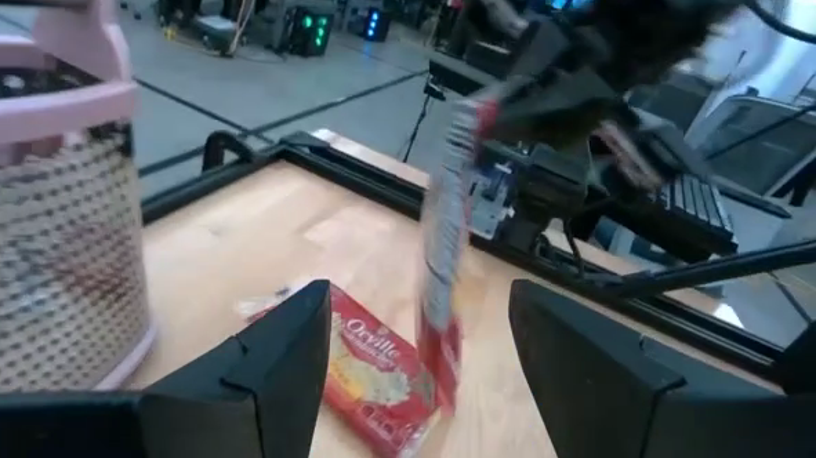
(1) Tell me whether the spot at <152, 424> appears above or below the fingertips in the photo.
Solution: below
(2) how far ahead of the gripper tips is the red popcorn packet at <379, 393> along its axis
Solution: 7.0 inches
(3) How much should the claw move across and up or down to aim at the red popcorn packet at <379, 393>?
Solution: 0.4 inches to the left / 7.4 inches down
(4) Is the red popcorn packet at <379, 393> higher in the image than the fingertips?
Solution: no
